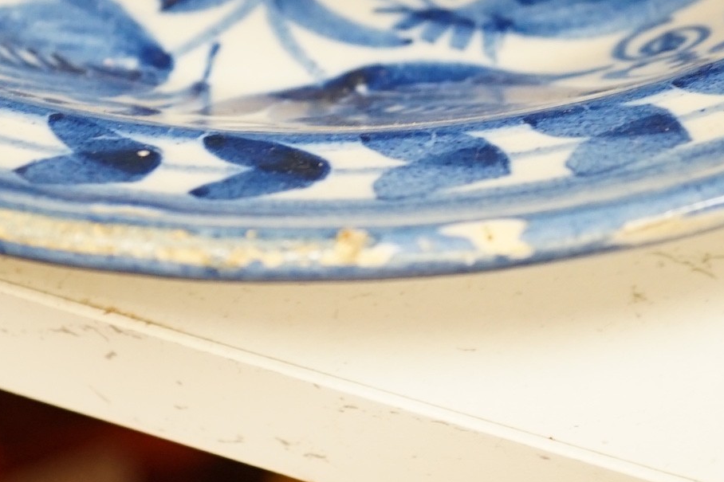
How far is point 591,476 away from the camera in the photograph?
0.79 feet

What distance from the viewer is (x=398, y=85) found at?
0.29m

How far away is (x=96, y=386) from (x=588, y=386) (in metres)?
0.08

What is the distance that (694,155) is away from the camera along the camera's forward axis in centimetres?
22

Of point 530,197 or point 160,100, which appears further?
point 160,100

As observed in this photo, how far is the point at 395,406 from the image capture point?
0.25 metres

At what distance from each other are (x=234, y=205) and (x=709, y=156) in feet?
0.22

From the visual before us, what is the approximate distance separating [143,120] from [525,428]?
78 millimetres

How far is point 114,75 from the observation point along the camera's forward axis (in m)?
0.29

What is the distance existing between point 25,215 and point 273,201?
1.4 inches

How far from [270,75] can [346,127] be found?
1.6 inches

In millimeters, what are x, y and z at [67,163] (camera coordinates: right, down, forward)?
(-43, -11, 225)

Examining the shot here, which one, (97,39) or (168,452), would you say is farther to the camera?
(168,452)

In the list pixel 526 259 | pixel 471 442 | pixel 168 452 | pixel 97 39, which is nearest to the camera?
pixel 526 259

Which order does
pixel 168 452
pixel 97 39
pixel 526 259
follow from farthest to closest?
pixel 168 452 → pixel 97 39 → pixel 526 259

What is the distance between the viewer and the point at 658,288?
259mm

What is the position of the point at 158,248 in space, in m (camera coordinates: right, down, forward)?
(-0.03, 0.00, 0.21)

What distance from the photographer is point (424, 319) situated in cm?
26

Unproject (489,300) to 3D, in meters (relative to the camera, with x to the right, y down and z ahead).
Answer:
(0.02, 0.01, 0.26)

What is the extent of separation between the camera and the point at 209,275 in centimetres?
21

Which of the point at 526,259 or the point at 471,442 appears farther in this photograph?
the point at 471,442

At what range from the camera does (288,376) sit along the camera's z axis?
9.9 inches

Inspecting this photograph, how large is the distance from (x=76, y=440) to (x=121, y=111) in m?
0.35
